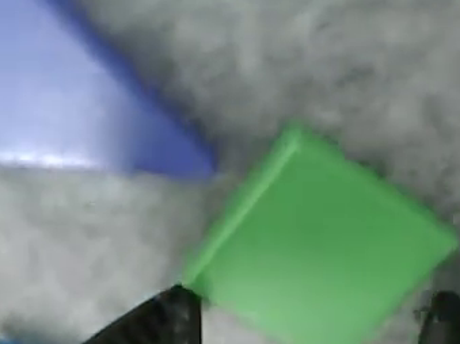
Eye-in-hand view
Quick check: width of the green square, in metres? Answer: 0.037 metres
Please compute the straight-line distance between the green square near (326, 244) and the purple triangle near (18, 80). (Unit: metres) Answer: 0.057 metres
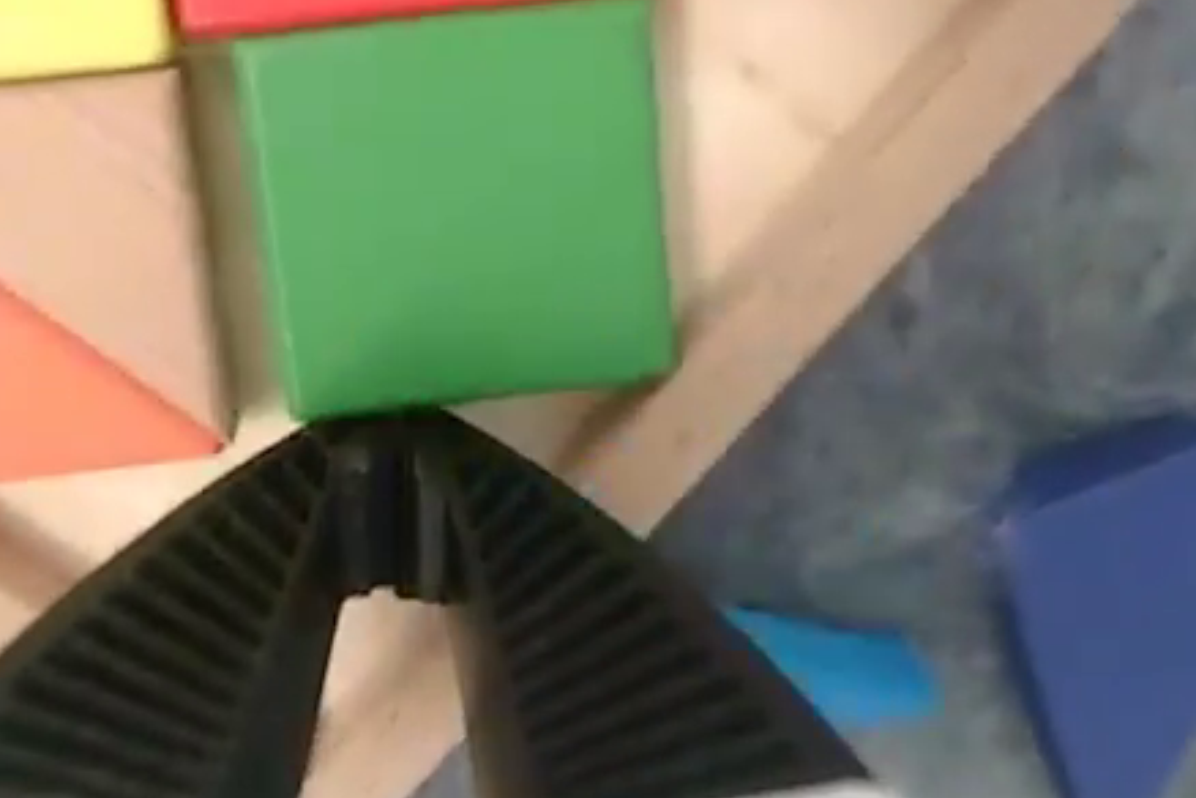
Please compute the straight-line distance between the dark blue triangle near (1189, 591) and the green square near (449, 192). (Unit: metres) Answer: 0.087 metres
